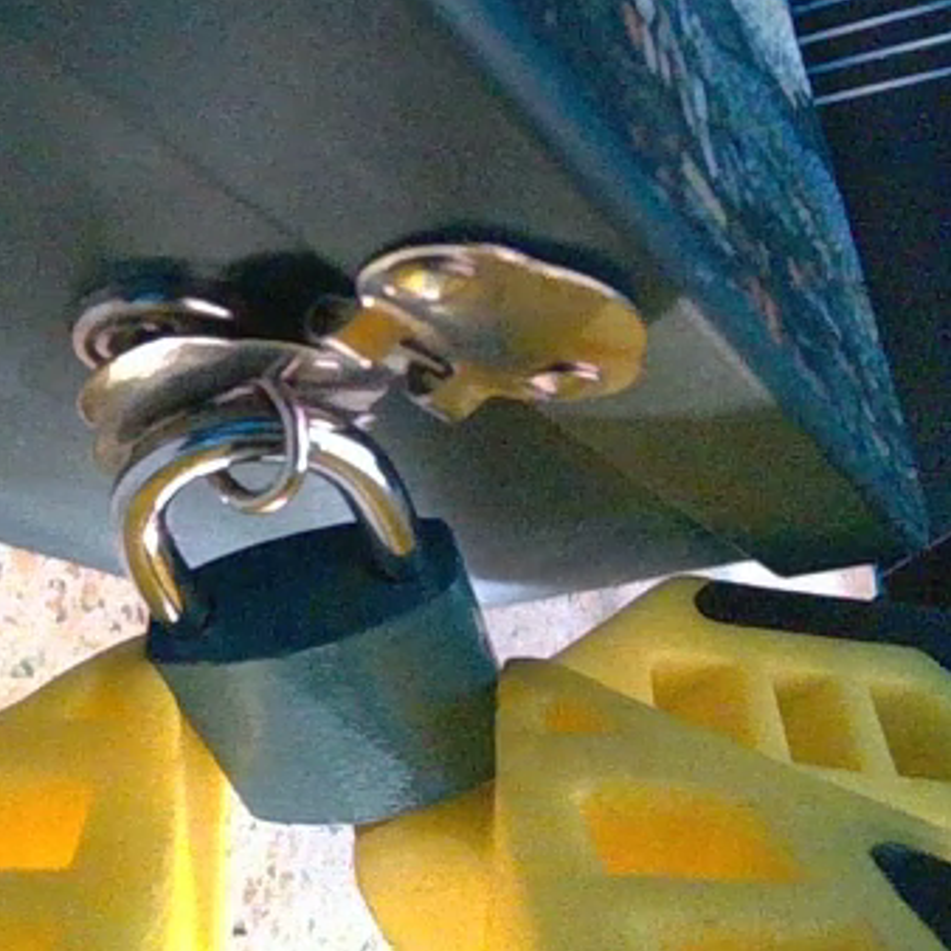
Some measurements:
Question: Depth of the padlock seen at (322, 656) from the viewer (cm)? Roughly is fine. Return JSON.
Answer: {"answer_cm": 8}

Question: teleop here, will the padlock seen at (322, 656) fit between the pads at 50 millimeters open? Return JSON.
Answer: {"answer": true}

